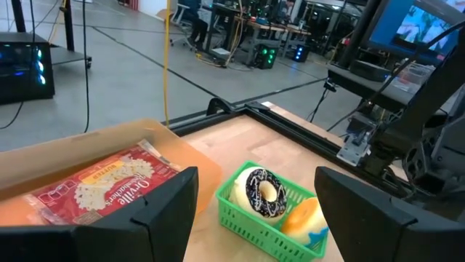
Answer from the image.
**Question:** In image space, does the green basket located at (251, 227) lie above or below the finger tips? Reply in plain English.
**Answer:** The green basket located at (251, 227) appears below the finger tips in the image.

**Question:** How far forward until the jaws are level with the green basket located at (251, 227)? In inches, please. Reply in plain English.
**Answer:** Along where the gripper points, the separation between its tips and the green basket located at (251, 227) is 6.1 inches.

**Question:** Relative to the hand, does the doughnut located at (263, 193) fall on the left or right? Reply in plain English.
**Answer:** Relative to the end effector, the doughnut located at (263, 193) falls on the right.

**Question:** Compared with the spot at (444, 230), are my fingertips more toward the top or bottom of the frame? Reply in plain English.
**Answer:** The fingertips are closer to the top edge than the spot at (444, 230).

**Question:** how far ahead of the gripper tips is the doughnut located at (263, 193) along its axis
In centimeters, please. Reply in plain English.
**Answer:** Moving straight along its axis, the tool tip reaches the level of the doughnut located at (263, 193) after 18.0 centimeters.

